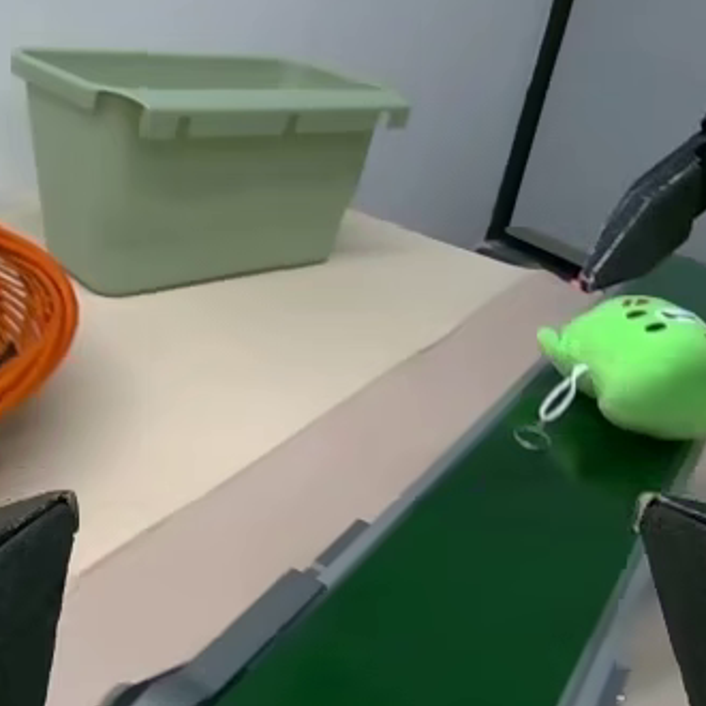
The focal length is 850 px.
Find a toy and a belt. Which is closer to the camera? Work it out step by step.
Toy: at (651, 364), depth ~ 34.9 cm
Belt: at (413, 657), depth ~ 24.9 cm
Compare the depths: 24.9 < 34.9
Answer: belt
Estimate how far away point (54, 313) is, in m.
0.399
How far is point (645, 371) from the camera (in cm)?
35.0
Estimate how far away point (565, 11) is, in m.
1.044
